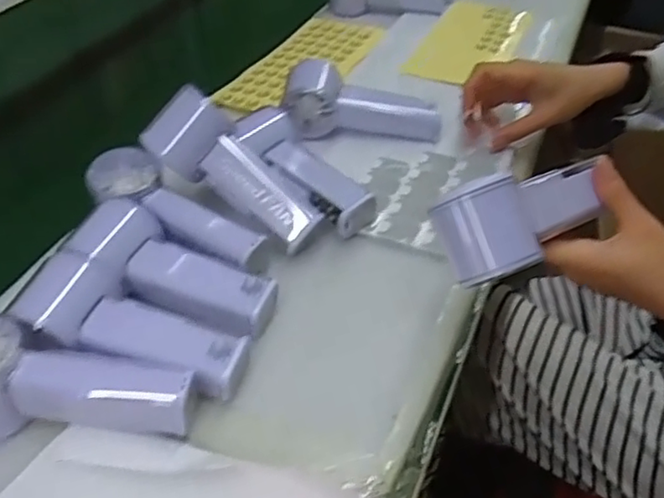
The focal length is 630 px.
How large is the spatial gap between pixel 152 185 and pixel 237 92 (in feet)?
0.736

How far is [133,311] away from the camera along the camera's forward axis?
1.360 feet

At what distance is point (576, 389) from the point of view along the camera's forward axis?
24.03 inches

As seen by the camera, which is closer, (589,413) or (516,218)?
(516,218)

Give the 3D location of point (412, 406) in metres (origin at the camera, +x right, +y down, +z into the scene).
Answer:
(0.051, 0.100, 0.400)

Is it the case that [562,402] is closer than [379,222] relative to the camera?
No

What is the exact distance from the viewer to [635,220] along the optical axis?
1.393 feet

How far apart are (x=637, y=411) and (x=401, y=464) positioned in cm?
32.9

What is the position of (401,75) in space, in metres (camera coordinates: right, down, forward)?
(0.076, -0.191, 0.695)

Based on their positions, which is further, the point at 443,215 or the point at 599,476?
the point at 599,476

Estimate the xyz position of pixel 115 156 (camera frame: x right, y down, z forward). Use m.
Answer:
(-0.168, -0.072, 0.490)

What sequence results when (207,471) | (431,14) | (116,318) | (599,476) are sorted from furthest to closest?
(431,14)
(599,476)
(116,318)
(207,471)

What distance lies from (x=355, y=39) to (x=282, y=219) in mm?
360

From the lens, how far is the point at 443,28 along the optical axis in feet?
2.532

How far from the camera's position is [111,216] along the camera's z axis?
45.2 cm

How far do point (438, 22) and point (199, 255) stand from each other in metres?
0.500

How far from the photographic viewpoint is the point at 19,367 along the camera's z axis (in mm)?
359

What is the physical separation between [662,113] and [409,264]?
3.895 ft

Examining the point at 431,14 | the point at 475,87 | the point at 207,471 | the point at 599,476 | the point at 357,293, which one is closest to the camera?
the point at 207,471

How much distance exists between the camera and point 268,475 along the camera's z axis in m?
0.367

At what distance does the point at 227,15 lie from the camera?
1344 mm

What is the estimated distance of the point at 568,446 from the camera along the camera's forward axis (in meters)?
0.628

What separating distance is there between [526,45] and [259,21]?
704 mm
